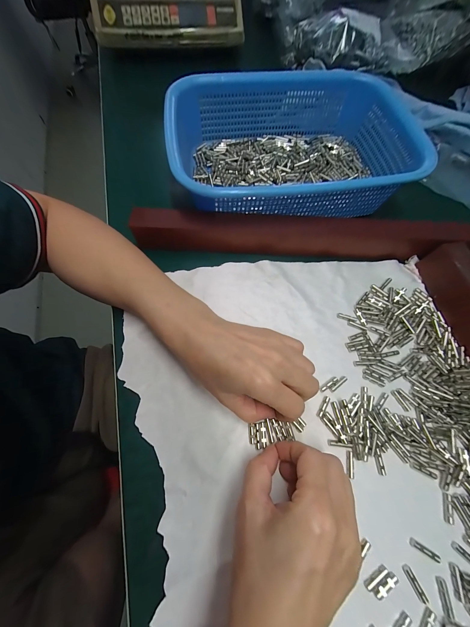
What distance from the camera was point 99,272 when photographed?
0.193 metres

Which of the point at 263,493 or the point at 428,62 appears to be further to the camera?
the point at 428,62

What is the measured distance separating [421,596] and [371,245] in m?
0.303

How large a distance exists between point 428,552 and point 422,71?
0.712 meters

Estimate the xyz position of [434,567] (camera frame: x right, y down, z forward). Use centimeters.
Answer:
(15.1, 19.1, 16.5)

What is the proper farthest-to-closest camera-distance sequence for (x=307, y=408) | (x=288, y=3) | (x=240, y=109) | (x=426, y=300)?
(x=288, y=3)
(x=240, y=109)
(x=426, y=300)
(x=307, y=408)

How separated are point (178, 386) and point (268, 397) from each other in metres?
0.095

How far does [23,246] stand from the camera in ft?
0.596

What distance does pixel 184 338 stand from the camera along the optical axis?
17.3 cm

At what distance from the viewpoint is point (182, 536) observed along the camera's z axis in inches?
6.59

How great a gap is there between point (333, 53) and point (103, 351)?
0.610 meters

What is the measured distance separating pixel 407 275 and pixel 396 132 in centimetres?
18.6

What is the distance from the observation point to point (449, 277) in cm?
23.1

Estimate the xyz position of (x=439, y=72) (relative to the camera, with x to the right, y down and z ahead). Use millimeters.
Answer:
(392, -462, 421)

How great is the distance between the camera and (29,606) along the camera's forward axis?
0.492ft

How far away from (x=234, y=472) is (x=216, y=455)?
0.020 m

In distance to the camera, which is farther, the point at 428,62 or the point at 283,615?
the point at 428,62

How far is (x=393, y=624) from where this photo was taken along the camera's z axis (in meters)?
0.154

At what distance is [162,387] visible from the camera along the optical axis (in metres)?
0.207

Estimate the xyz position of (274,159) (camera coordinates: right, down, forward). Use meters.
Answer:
(0.054, -0.209, 0.299)

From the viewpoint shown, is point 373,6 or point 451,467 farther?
point 373,6

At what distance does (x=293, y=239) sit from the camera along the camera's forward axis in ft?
0.835

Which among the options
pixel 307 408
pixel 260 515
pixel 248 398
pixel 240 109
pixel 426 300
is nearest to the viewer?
pixel 260 515
